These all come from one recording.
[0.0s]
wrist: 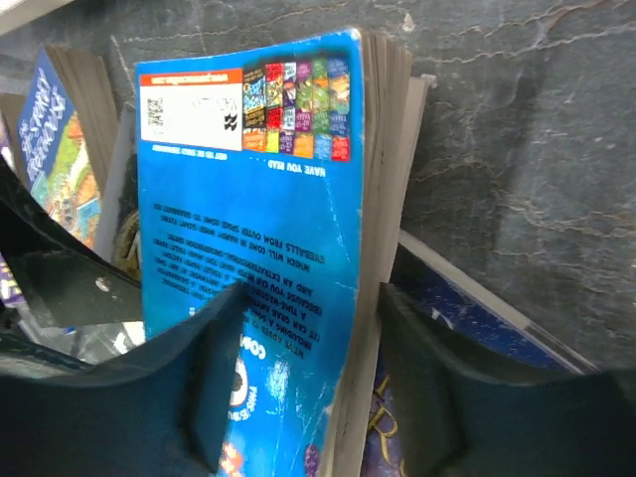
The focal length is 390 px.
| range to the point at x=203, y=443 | 3 inches. |
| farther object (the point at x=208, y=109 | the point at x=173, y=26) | The point at x=173, y=26. |
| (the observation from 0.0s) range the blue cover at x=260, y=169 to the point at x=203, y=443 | 3 inches. |
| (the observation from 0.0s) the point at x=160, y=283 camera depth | 7 inches. |
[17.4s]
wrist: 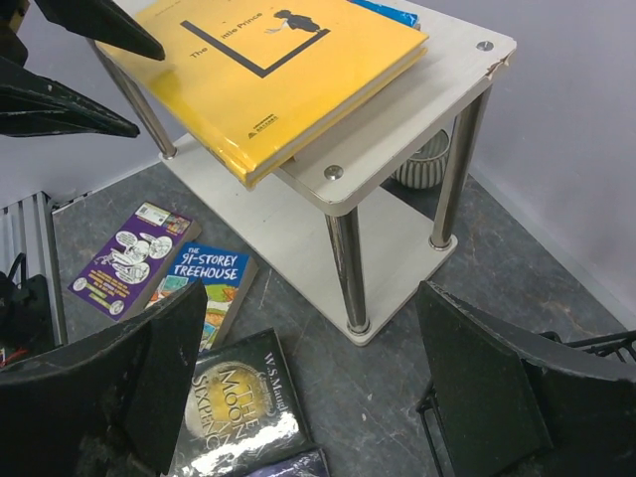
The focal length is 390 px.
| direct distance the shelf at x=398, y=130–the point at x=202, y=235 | 19 inches. |
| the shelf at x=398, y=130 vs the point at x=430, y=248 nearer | The shelf at x=398, y=130. |
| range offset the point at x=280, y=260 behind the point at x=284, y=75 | 12 inches. |
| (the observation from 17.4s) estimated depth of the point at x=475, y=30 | 12 inches. |
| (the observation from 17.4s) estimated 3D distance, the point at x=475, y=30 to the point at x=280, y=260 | 14 inches. |
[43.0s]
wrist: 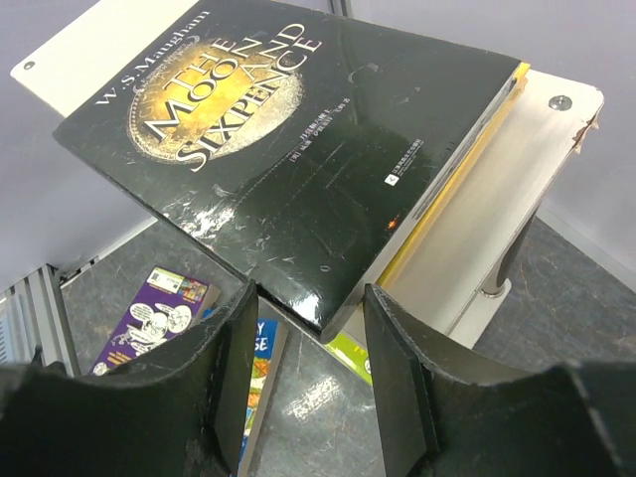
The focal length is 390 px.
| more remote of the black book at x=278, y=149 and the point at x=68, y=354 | The point at x=68, y=354. |
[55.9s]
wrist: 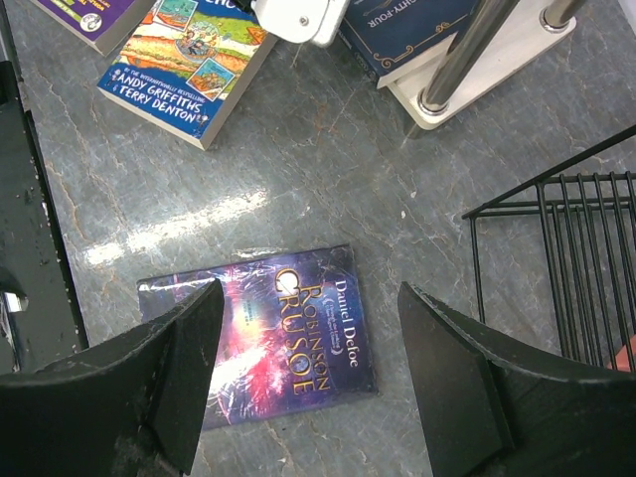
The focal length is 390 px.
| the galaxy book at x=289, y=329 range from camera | 15 inches. |
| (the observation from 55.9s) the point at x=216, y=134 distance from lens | 17 inches. |
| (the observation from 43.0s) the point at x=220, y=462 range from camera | 3 inches. |
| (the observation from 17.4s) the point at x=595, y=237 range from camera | 20 inches. |
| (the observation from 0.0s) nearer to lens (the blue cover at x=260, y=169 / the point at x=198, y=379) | The point at x=198, y=379. |
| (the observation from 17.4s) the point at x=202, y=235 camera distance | 26 inches. |
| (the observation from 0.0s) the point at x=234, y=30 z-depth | 9 inches. |
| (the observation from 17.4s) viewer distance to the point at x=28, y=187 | 30 inches. |
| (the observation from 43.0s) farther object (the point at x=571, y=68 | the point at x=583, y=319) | The point at x=583, y=319. |
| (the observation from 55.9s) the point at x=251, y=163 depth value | 17 inches. |
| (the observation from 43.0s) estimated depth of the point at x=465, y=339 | 17 inches. |
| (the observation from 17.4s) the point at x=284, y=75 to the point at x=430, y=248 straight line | 14 inches. |
